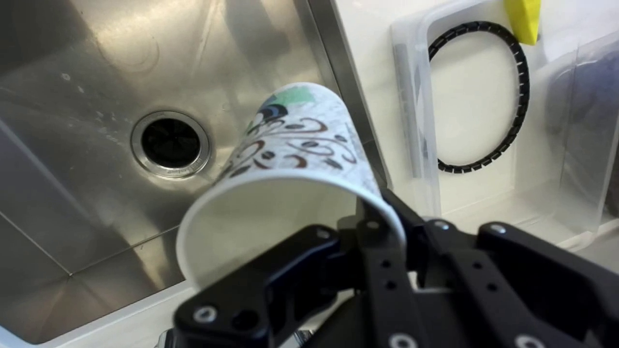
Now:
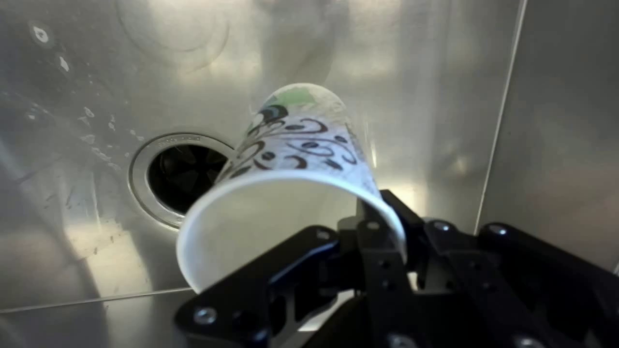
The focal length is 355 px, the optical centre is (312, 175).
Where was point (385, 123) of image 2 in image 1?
[264, 74]
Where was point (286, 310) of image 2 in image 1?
on the gripper
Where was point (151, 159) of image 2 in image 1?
[141, 135]
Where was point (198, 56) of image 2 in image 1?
[148, 65]
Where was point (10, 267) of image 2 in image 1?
[75, 235]
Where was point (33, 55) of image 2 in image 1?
[64, 89]
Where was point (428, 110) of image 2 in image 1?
[284, 59]
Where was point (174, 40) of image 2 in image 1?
[133, 60]
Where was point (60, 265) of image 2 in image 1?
[105, 225]
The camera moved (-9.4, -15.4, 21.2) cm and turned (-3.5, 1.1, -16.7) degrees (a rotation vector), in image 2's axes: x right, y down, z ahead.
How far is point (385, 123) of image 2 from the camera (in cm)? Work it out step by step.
Match in image 1: (264, 74)
Lens distortion: small
Corrected for the turn = (264, 74) rotated by (3.5, -1.1, 16.7) degrees = (291, 39)
Shift in x = 291 − 385 = -94 px
Pixels from centre = 291 − 312 = -21 px
Depth = (focal length × move right − pixels from centre × move ahead) ÷ shift = (355 × (-9.4) − (-21) × 21.2) ÷ (-94) = (-3337 − (-445.2)) ÷ (-94) = -2891.8 ÷ (-94) = 30.8 cm
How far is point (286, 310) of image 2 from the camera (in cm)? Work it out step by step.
Match in image 1: it moves with the camera, so can't triangulate
Depth by eye ≈ 10.3 cm
